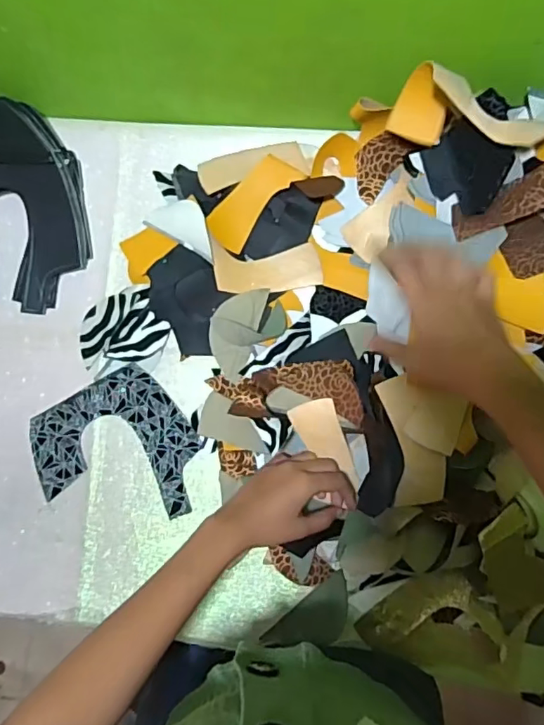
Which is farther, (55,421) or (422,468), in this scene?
(55,421)

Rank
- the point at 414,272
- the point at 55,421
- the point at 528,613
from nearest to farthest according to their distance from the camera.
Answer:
the point at 414,272, the point at 528,613, the point at 55,421

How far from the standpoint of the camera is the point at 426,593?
22.19 inches

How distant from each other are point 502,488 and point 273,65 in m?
0.457

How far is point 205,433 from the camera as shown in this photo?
1.995ft

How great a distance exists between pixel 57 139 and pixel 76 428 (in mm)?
344

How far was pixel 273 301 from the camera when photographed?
611 millimetres

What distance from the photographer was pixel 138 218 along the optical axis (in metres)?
0.642

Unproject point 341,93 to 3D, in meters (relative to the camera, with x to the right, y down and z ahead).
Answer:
(0.072, -0.280, 0.553)

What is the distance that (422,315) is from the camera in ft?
1.360

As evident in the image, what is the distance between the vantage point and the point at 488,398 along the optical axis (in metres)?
0.387

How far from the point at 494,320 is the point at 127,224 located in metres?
0.441

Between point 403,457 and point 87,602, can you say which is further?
point 87,602

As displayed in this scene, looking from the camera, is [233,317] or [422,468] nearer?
[422,468]

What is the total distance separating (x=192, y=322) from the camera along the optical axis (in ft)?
2.008

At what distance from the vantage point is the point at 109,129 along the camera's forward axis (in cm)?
64.4

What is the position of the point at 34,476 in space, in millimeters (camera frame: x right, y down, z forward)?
(-278, 134, 621)

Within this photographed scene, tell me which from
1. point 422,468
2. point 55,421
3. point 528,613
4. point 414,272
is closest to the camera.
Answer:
point 414,272

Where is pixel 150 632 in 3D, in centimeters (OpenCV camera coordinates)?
(-9.3, 20.7, 40.7)

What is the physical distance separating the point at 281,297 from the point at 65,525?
36.5cm

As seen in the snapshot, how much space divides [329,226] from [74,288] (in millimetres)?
311

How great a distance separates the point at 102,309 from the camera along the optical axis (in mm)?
629

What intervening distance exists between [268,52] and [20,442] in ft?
1.638
